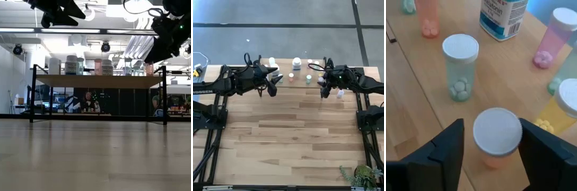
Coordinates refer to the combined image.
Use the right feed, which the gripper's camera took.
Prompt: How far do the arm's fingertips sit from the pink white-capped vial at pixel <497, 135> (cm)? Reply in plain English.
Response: The Euclidean distance from the gripper fingertips to the pink white-capped vial at pixel <497, 135> is 2.0 cm.

